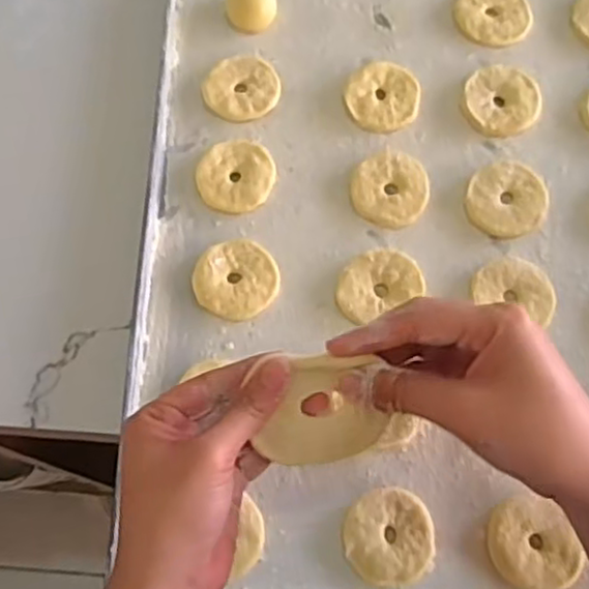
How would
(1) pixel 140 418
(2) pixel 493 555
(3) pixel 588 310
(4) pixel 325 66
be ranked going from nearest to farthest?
1. (1) pixel 140 418
2. (2) pixel 493 555
3. (3) pixel 588 310
4. (4) pixel 325 66

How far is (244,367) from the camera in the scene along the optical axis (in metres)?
0.360

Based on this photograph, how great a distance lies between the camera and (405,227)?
53.7 centimetres

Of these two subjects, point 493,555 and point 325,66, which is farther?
point 325,66

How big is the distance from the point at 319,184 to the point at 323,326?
0.367 ft

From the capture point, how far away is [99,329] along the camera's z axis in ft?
1.679

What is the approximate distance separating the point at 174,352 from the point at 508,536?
250mm

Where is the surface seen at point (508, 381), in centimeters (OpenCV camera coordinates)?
(9.3, 3.8, 31.8)

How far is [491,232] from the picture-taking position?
0.534 m

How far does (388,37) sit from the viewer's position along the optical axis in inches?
23.52

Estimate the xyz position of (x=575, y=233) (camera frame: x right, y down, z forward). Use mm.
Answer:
(206, -45, 541)

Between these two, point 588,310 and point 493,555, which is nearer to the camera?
point 493,555

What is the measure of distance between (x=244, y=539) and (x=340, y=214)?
0.791 feet

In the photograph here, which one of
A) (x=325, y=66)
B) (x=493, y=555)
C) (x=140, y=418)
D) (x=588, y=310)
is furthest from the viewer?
(x=325, y=66)

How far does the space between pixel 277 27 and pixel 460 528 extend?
16.08 inches

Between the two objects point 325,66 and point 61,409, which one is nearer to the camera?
point 61,409

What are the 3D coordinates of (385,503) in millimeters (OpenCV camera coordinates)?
(58, 134, 467)

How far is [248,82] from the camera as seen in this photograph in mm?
571

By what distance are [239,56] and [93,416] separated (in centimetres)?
30.4

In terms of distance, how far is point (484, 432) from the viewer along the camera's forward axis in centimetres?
31.8

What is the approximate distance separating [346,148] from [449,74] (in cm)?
10.6

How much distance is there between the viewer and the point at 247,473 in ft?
1.218

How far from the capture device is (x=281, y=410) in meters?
0.359
